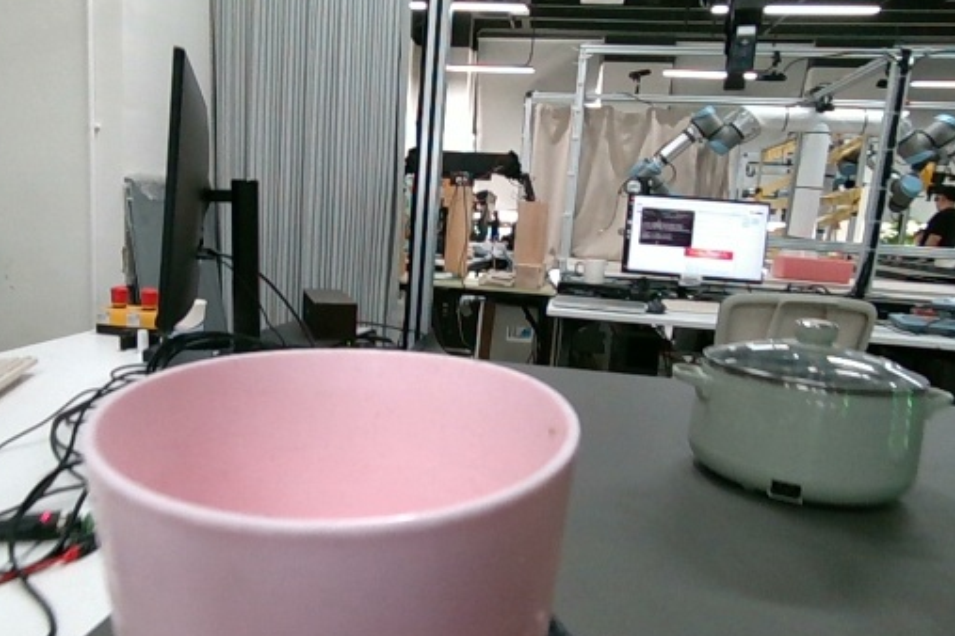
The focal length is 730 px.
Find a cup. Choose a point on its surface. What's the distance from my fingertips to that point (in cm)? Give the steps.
Where the fingertips would meet: at (357, 627), depth ≈ 16.4 cm
Cup: at (332, 574), depth ≈ 7.5 cm
Forward = object depth - fingertip depth = 7.5 - 16.4 = -8.9 cm
Right of the fingertips ≈ 0.3 cm
Down from the fingertips ≈ -3.9 cm
Distance = sqrt(forward^2 + right^2 + down^2) = sqrt((-8.9)^2 + 0.3^2 + (-3.9)^2) = 9.7 cm
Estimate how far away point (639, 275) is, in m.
2.922
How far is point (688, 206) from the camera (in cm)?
281.5
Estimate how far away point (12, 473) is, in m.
0.777
